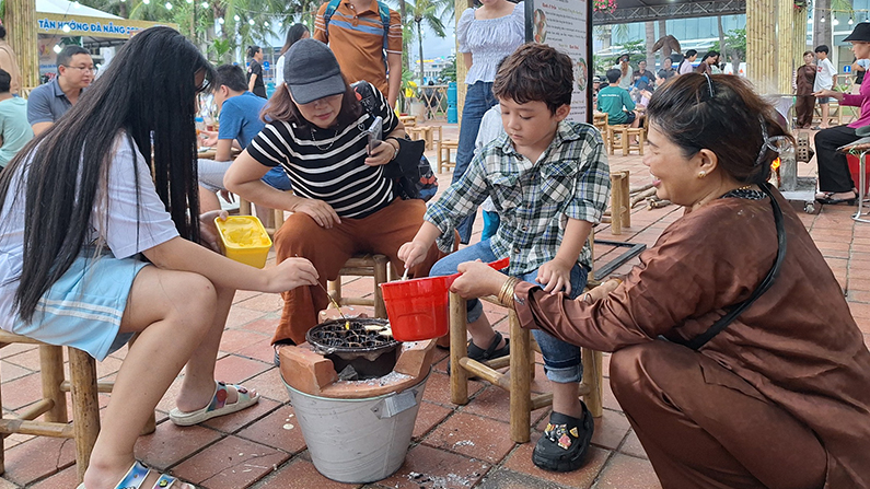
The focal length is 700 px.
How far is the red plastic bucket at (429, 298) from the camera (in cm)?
192.5
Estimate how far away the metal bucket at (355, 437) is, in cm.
190.8
